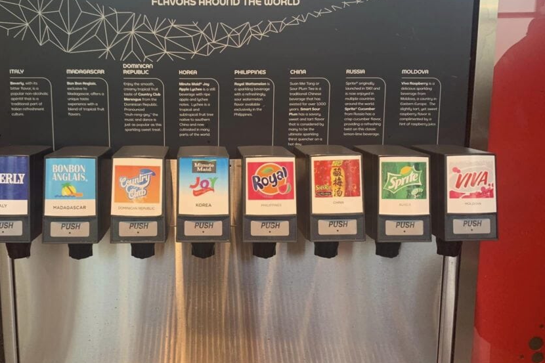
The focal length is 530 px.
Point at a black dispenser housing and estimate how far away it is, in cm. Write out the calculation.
Location: (10, 197)
Edges: (9, 255), (14, 146)
Size in the image = √((14 − 9)² + (255 − 146)²) = 109 px
Physical size ≈ 15.4 cm
Distance = focal length × physical size / size in the image = 530 × 15.4 / 109 = 74.9 cm
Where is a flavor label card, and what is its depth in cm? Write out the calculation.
Location: (3, 186)
Edges: (2, 215), (4, 156)
Size in the image = √((4 − 2)² + (215 − 156)²) = 59 px
Physical size ≈ 8.3 cm
Distance = focal length × physical size / size in the image = 530 × 8.3 / 59 = 74.6 cm
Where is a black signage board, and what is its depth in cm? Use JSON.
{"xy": [227, 42], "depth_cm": 84.6}
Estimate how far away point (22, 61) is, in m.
0.842
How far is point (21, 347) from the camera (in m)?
0.893
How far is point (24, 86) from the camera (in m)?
0.846
